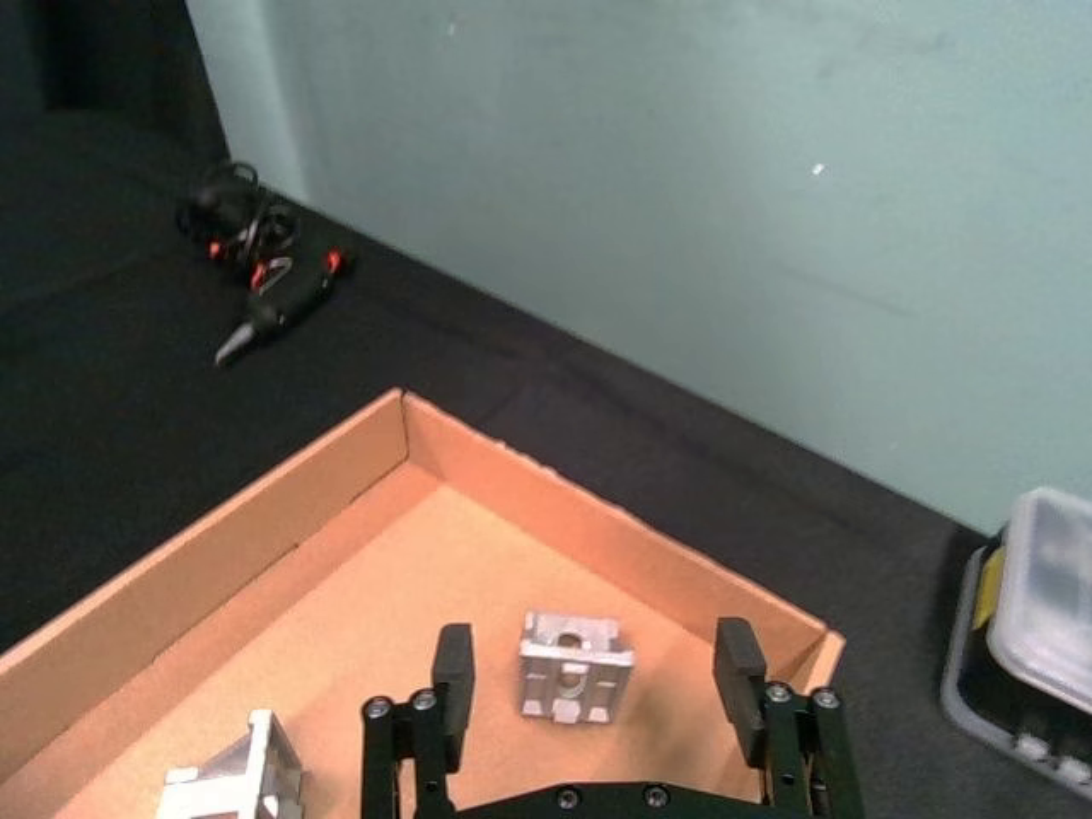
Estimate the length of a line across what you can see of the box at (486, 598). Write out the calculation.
Real span ≈ 22.7 cm
Endpoints: (55, 619), (757, 586)
Span in pixels = √((757 - 55)² + (619 - 586)²) = 703 px
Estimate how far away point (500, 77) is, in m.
0.680
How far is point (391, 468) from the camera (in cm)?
30.9
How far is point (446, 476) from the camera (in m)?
0.305
